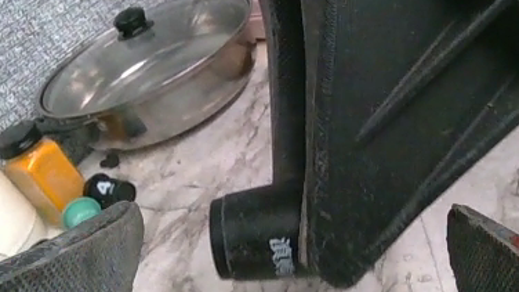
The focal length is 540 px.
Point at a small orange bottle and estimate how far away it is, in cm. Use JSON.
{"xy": [39, 168], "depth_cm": 49.1}
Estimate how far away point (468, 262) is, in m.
0.132
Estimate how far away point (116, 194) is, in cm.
51.2
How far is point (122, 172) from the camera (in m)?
0.585
